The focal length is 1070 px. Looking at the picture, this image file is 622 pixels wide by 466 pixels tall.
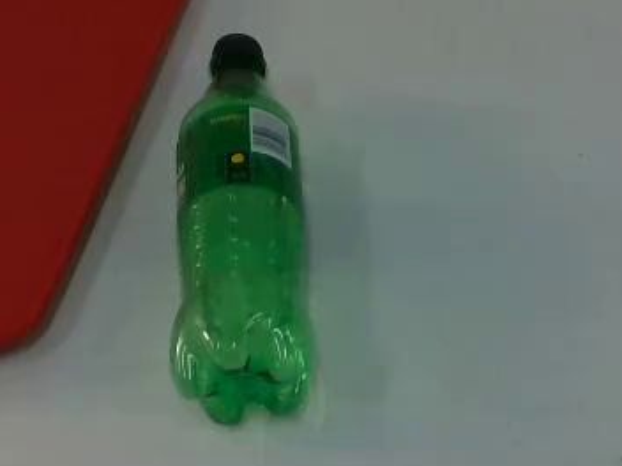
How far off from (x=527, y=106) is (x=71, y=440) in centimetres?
31.4

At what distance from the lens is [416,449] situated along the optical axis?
454mm

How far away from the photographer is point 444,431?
459 mm

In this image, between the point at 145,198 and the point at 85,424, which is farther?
the point at 145,198

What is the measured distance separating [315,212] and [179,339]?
0.402 feet

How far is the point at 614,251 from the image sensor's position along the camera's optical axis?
0.529 m

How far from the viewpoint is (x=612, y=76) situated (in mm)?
628

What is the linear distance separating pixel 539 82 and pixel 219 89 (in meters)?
0.190

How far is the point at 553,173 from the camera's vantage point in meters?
0.573

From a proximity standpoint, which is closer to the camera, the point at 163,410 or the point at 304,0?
the point at 163,410

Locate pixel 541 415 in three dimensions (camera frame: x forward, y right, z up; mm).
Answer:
(461, 101, -80)

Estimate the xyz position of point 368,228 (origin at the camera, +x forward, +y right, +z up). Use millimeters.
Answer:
(555, 29, 2)

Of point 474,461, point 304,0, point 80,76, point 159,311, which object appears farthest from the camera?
point 304,0

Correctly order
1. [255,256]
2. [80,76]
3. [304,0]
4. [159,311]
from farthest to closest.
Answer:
1. [304,0]
2. [80,76]
3. [159,311]
4. [255,256]

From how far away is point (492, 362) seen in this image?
1.591 feet

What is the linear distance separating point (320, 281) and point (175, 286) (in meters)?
0.072

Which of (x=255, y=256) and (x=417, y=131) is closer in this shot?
(x=255, y=256)

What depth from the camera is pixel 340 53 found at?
66.4 centimetres

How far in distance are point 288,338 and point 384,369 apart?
49 millimetres

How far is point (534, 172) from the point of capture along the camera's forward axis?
1.887 ft

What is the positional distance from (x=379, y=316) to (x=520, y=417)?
0.087 metres

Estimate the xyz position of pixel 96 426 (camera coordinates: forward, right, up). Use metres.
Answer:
(0.478, -0.095, -0.086)

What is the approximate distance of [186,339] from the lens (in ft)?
1.551
